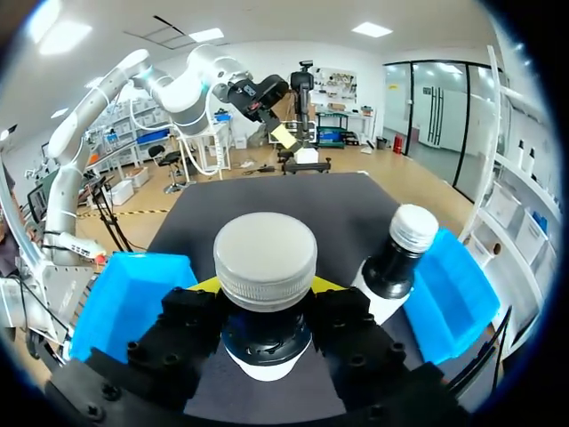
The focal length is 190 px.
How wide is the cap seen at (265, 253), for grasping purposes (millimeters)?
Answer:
Around 42 millimeters, I'd say.
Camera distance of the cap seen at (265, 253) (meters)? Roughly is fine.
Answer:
About 0.07 meters from the camera.
